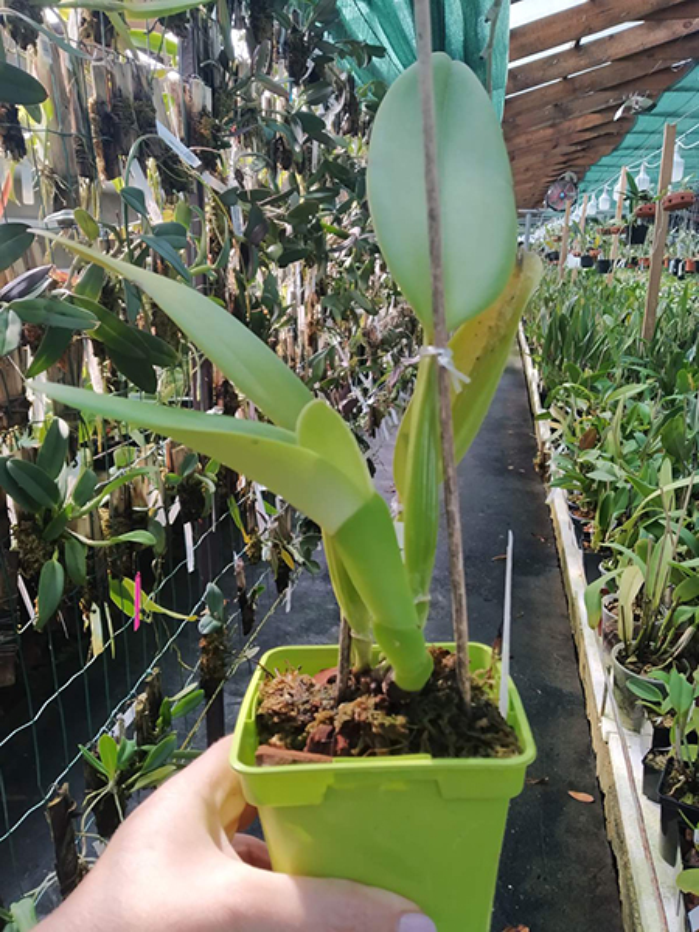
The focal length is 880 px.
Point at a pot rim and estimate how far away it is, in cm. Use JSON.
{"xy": [379, 763], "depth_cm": 38.3}
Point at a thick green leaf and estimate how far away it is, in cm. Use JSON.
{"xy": [238, 449], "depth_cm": 34.8}
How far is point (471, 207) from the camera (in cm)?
39.2
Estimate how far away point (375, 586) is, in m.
0.392
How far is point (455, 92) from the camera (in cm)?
40.6
